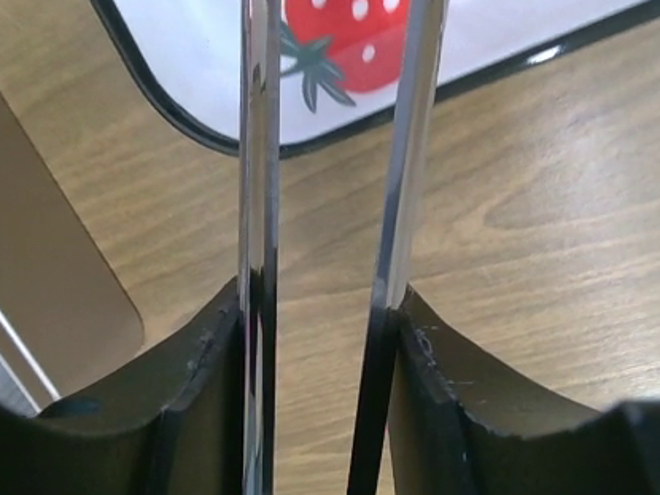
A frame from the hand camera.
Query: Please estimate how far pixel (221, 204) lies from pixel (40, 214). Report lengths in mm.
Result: 70 mm
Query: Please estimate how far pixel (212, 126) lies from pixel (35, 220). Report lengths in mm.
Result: 86 mm
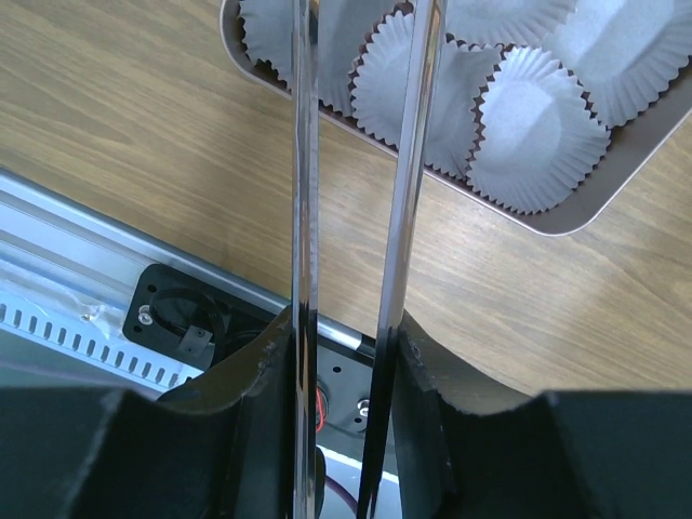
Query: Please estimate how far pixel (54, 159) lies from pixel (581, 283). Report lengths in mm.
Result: 339 mm
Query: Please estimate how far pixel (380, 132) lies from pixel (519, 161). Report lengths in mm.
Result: 84 mm
